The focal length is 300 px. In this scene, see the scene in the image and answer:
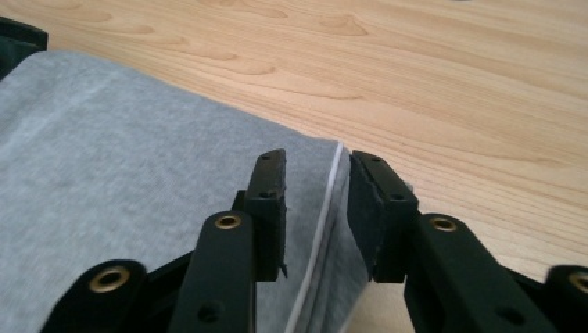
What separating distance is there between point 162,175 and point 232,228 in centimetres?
10.4

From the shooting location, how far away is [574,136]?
169 millimetres

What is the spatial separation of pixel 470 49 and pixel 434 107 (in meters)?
0.063

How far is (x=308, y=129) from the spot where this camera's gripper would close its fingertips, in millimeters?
79

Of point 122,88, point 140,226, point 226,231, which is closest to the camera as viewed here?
point 226,231

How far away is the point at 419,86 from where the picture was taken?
196mm

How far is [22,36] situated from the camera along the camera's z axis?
0.189 metres

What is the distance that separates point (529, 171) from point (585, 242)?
0.131 feet

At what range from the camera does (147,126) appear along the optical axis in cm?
17.3

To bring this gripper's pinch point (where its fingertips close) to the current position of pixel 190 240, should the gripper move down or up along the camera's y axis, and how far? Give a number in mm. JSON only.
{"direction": "down", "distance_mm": 25}

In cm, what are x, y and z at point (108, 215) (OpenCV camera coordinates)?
(-8.6, 2.3, 13.9)

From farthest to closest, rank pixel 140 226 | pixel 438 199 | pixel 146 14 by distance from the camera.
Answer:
pixel 146 14 > pixel 438 199 > pixel 140 226

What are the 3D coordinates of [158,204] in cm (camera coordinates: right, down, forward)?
(-6.4, 1.8, 14.3)

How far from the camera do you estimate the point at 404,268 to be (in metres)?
0.076

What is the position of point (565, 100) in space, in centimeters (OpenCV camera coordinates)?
(16.5, -4.0, 18.2)

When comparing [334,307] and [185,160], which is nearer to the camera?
[334,307]

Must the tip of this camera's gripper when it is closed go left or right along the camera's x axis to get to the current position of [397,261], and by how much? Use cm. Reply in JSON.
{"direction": "right", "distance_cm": 1.7}

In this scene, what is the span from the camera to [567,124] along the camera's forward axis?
174mm

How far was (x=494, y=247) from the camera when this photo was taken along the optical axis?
143 mm

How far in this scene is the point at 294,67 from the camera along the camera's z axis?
214 mm

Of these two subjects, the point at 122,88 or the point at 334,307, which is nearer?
the point at 334,307

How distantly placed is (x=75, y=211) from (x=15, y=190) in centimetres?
3.7

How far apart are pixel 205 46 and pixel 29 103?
11.8 centimetres

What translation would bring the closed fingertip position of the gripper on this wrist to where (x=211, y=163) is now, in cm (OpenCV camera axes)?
(-5.2, -0.8, 4.8)

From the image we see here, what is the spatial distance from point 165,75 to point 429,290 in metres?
0.219

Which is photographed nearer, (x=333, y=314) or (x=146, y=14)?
(x=333, y=314)

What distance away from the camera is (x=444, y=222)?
0.071 metres
